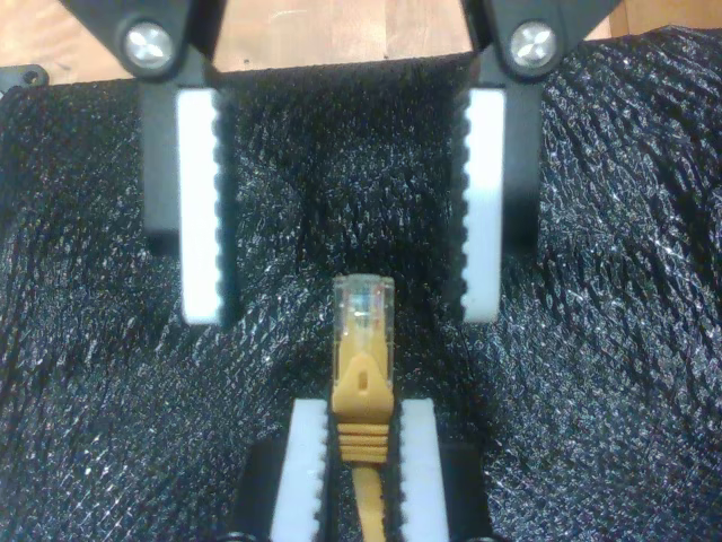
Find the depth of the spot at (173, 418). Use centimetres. 42 centimetres.
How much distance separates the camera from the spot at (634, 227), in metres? 0.42 metres.
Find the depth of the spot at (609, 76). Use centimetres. 43 centimetres.
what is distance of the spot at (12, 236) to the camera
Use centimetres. 45 centimetres.
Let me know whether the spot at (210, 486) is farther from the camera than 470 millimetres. No.
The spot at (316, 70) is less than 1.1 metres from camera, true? Yes.
